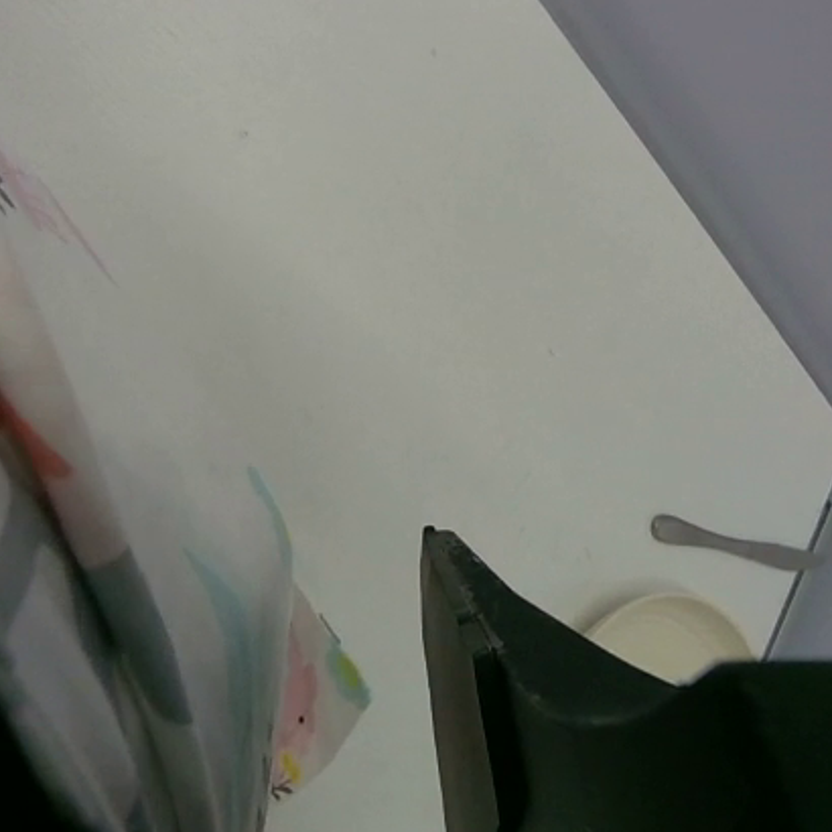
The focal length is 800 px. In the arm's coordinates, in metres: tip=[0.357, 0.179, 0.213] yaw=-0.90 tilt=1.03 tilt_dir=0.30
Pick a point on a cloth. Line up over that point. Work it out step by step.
Cloth: pixel (35, 567)
Spot straight below the gripper: (107, 516)
Offset right in the picture ~ -0.028 m
Offset up in the picture ~ -0.019 m
Picture right, in the arm's axes = (cos(yaw), sin(yaw)) = (cos(-0.90), sin(-0.90)) = (0.622, -0.783)
Picture up, in the arm's axes = (-sin(yaw), cos(yaw)) = (0.783, 0.622)
Move = offset right * picture right + offset up * picture up = -0.028 * (0.622, -0.783) + (-0.019) * (0.783, 0.622) = (-0.032, 0.010) m
Goal = tip + move = (0.357, 0.179) + (-0.032, 0.010) = (0.325, 0.189) m
Length of the move = sqrt((-0.032)**2 + 0.010**2) = 0.034 m
Lined up already (within 0.02 m)? 0.034 >= 0.02, so no
